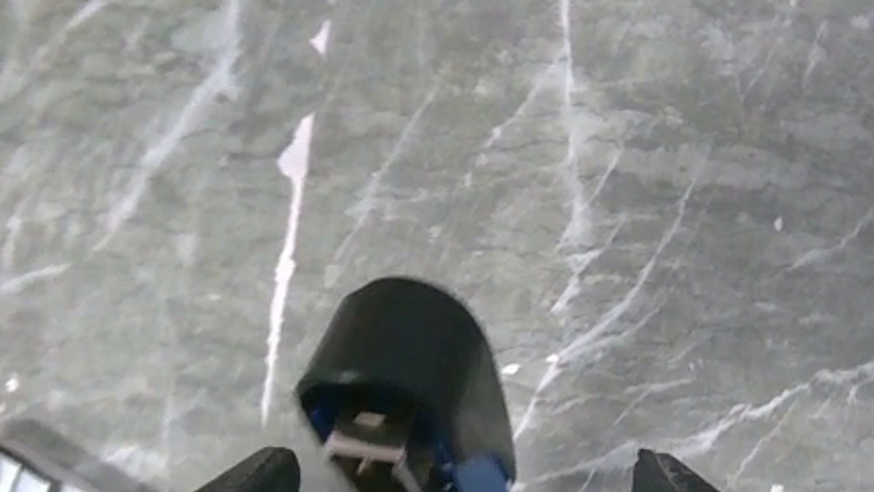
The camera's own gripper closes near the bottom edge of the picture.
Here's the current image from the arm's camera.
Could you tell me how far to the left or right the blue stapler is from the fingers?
0.9 centimetres to the left.
